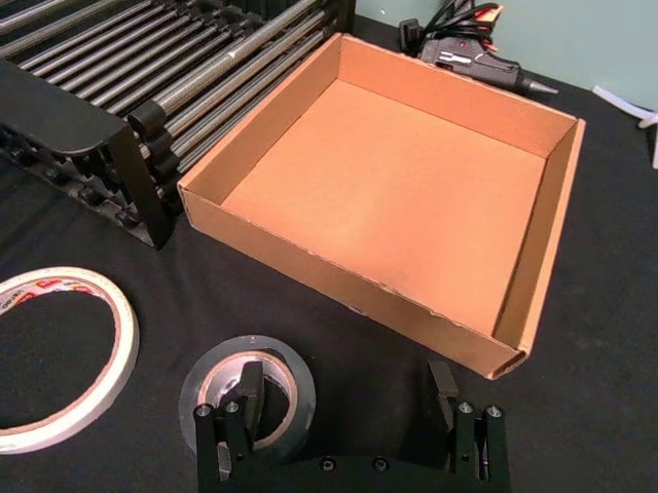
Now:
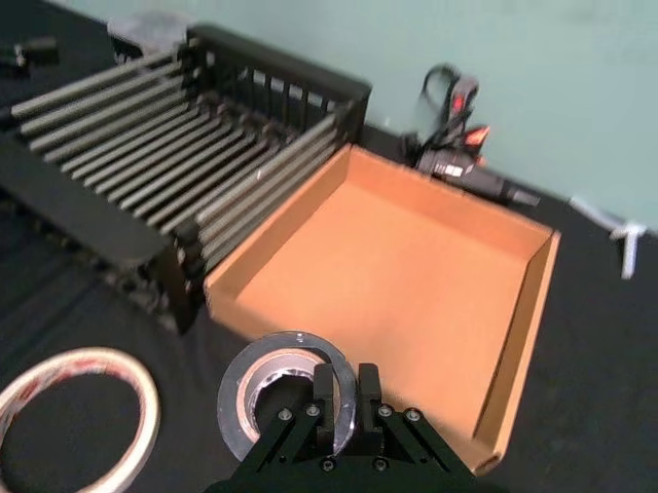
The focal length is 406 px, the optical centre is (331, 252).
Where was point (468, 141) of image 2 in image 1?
[477, 20]
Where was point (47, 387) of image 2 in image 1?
[10, 310]
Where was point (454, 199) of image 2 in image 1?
[464, 86]
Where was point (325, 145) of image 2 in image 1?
[311, 29]
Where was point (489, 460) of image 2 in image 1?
[514, 359]
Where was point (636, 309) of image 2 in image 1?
out of view
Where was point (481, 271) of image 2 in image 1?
[495, 169]
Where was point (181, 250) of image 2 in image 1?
[145, 144]
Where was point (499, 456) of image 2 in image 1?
[525, 353]
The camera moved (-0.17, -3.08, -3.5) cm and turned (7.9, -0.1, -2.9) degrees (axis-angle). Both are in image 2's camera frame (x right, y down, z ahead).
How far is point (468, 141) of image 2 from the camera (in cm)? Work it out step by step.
In image 1: (477, 20)
Lens distortion: small
With the camera's turn undone = (477, 20) rotated by (-7.9, 0.1, 2.9) degrees = (478, 96)
Shift in y = 96 − 141 = -45 px
Pixels from centre = 96 − 252 = -156 px
Depth = (focal length × move down − pixels from centre × move ahead) ÷ shift = (406 × (-3.08) − (-156) × (-3.5)) ÷ (-45) = (-1250.48 − 546) ÷ (-45) = -1796.48 ÷ (-45) = 39.9 cm
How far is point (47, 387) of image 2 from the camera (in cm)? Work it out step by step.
In image 1: (10, 310)
Lens distortion: small
With the camera's turn undone = (10, 310) rotated by (-7.9, 0.1, 2.9) degrees = (-2, 352)
Shift in x = -2 − 47 = -49 px
Pixels from centre = -2 − 331 = -333 px
Depth = (focal length × move right − pixels from centre × move ahead) ÷ shift = (406 × (-0.17) − (-333) × (-3.5)) ÷ (-49) = (-69.02 − 1165.5) ÷ (-49) = -1234.52 ÷ (-49) = 25.2 cm
